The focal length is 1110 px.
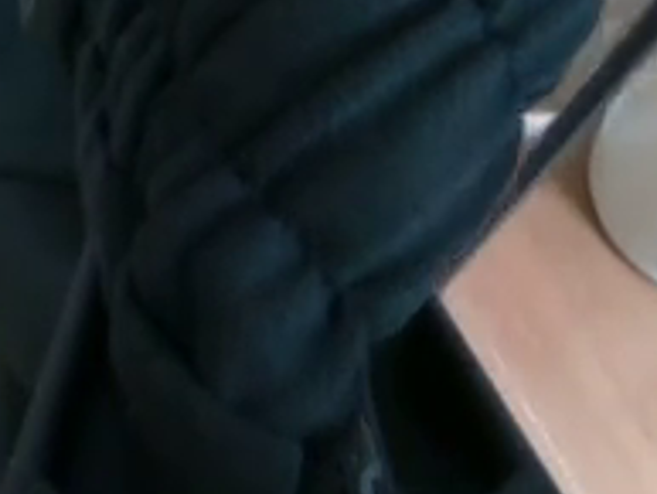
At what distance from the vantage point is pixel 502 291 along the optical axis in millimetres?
1405

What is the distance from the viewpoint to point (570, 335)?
4.592 feet

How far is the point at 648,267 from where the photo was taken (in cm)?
142.4

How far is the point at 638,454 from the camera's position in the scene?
4.423 ft

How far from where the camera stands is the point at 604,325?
141.6 centimetres

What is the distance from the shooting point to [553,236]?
1459 mm

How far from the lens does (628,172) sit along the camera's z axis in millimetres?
1376

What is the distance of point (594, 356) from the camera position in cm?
139.5
